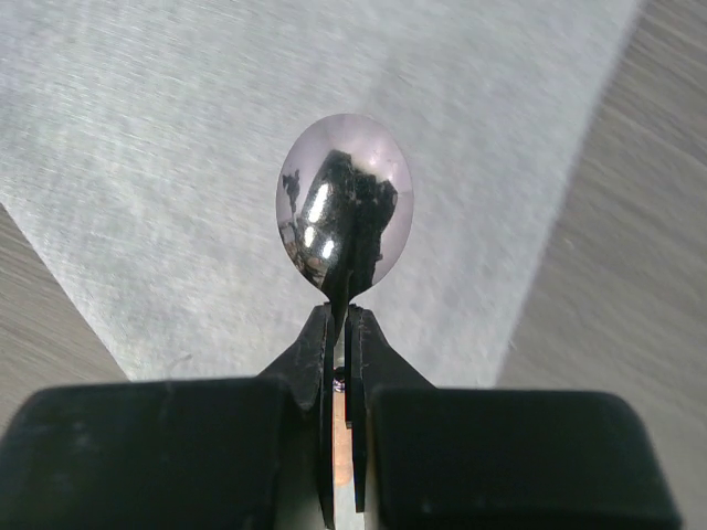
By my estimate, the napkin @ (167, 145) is 8.8 inches from the camera.
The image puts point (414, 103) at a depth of 8.5 inches.
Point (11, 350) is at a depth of 10.2 inches.
